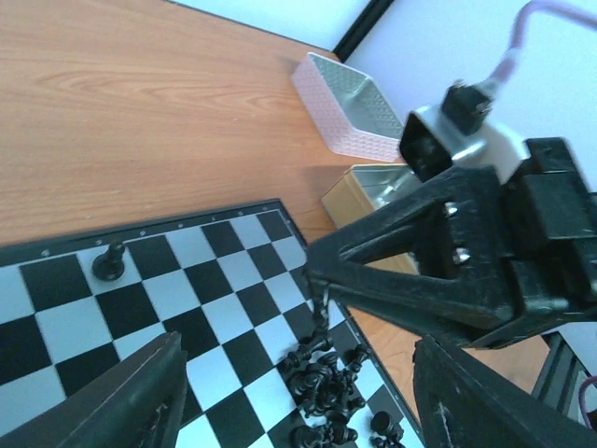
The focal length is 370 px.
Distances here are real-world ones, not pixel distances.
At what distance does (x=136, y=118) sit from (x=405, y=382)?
0.374m

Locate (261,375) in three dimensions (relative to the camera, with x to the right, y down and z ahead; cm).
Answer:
(-2.4, 10.8, 26.1)

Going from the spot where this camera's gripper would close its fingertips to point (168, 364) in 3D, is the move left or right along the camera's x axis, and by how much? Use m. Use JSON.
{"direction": "left", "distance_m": 0.032}

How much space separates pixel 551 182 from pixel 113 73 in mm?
396

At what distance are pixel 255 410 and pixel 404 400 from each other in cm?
15.5

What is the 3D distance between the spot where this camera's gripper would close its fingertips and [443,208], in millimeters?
95

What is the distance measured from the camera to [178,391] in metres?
0.094

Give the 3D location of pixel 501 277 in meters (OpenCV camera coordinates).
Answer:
(0.075, 0.019, 0.132)

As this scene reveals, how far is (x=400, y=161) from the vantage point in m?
0.669

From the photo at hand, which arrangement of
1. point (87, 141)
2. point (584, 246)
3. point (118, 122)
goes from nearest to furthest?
point (584, 246), point (87, 141), point (118, 122)

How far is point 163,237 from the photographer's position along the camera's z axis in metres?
0.279

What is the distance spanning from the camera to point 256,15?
0.667 meters

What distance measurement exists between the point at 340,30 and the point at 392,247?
77.6cm

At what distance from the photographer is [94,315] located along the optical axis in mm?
221

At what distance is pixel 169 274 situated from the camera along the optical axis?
10.41 inches

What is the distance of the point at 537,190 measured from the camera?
0.127 m

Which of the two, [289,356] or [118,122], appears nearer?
[289,356]

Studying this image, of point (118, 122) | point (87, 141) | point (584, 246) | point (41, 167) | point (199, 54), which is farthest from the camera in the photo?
point (199, 54)

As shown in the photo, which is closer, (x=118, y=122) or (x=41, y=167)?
(x=41, y=167)

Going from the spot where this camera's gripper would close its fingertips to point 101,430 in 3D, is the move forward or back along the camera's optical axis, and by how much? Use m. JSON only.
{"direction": "back", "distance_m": 0.034}

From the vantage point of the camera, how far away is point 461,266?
0.138 metres

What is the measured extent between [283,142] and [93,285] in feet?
1.026

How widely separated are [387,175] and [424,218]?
390 mm

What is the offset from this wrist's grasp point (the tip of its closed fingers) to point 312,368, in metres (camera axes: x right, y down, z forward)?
(0.012, 0.072, 0.177)

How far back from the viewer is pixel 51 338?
0.662 ft

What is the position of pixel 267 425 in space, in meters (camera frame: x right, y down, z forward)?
(-0.019, 0.134, 0.243)

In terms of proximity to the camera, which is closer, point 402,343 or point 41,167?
point 41,167
